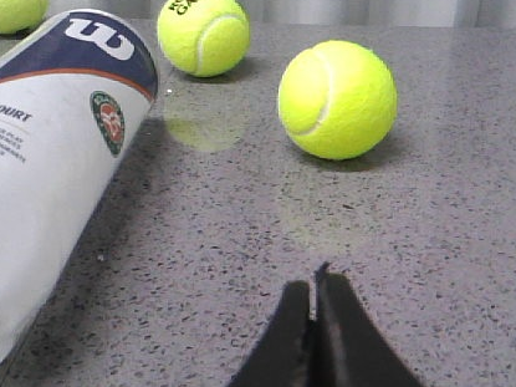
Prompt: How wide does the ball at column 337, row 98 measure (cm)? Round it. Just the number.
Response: 7

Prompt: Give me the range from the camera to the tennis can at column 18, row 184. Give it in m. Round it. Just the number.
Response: 0.20

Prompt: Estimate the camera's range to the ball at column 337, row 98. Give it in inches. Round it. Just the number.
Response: 12

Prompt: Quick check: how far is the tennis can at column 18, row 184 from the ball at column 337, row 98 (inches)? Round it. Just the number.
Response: 6

